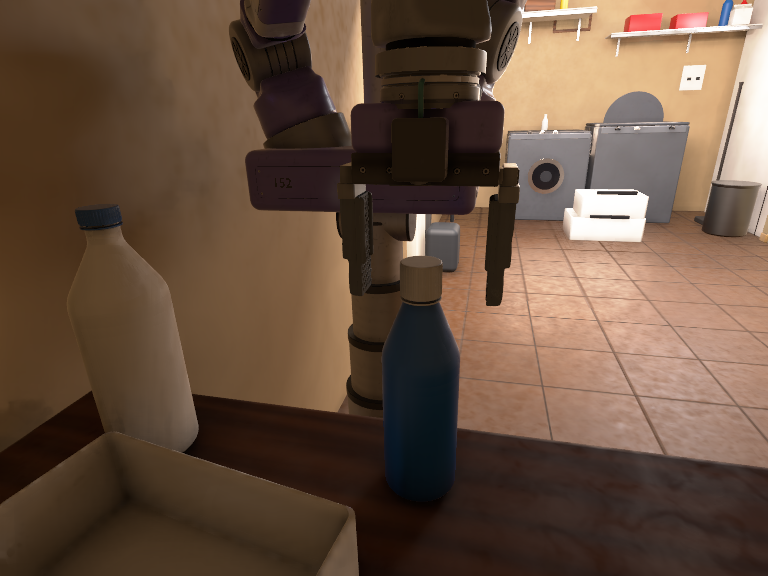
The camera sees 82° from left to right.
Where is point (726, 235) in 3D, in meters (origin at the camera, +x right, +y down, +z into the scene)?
(3.252, -0.498, 4.168)

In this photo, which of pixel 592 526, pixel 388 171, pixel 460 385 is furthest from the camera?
pixel 460 385

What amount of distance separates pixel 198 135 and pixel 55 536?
718mm

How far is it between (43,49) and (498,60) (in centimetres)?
61.1

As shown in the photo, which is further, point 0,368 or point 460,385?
point 460,385

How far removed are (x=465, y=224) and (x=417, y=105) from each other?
189.59 inches

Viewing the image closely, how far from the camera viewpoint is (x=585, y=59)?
503.5 centimetres

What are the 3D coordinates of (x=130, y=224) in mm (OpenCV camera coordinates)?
(-408, -102, 707)

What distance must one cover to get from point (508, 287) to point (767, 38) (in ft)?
12.580

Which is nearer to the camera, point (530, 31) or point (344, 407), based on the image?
point (344, 407)

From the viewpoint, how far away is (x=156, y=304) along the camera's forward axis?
0.411 m

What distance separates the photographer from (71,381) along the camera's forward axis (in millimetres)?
621

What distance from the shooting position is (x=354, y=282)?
0.329 meters

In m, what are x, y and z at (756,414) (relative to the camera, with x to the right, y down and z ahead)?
(1.476, 0.501, 1.739)

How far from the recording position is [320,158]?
2.255 feet

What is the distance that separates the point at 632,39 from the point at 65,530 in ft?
20.277

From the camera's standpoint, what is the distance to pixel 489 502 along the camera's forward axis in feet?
1.305

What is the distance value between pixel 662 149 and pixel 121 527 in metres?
5.415

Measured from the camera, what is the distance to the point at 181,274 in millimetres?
833

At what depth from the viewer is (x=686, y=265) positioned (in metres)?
3.445

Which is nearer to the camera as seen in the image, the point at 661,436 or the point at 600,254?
the point at 661,436

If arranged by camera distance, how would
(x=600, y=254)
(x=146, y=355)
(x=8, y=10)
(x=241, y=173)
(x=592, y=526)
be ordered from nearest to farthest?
(x=592, y=526), (x=146, y=355), (x=8, y=10), (x=241, y=173), (x=600, y=254)

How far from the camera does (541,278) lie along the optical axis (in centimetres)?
325.1
